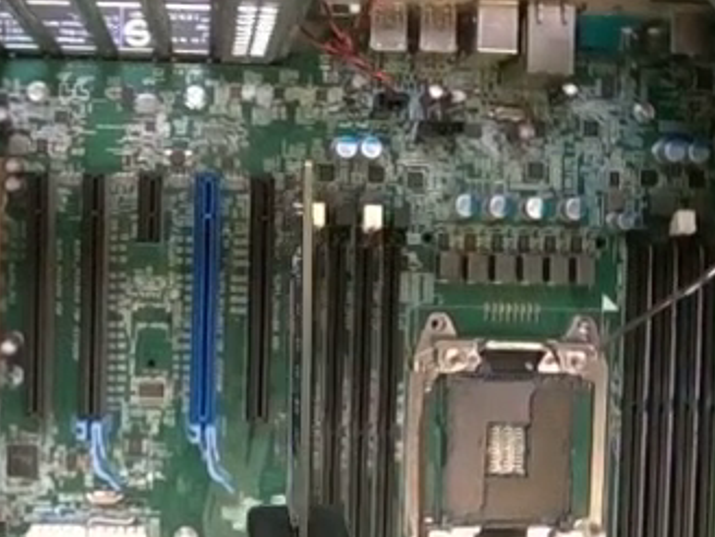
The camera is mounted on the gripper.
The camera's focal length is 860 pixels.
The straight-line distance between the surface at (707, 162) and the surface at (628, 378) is 8.8 cm.
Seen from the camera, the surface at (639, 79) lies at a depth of 34.4 cm.
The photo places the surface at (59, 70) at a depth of 30.5 cm.
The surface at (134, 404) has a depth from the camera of 31.2 cm.
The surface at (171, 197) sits 31.3 cm from the camera.
